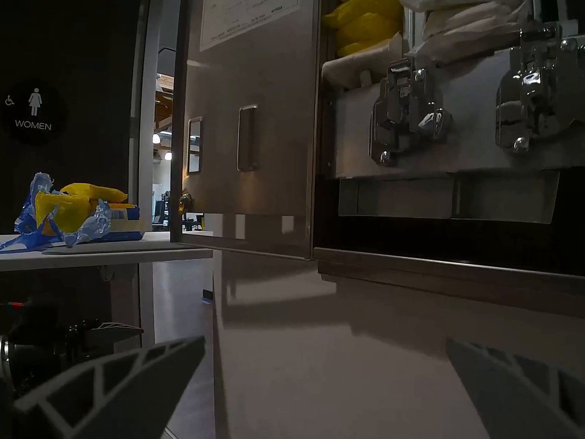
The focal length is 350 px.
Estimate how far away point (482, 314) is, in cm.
32.8
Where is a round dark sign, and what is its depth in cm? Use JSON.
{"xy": [33, 113], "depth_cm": 135.2}
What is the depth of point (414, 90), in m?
0.31
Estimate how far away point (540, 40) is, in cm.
24.0
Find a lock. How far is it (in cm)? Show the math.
Position in the image: (411, 118)
Edge pixels: (370, 125), (438, 92)
Span in the image = √((438 - 370)² + (125 - 92)²) = 76 px
Actual span ≈ 6.9 cm
Depth = focal length · actual span / span in the image = 350 · 6.9 / 76 = 31.8 cm
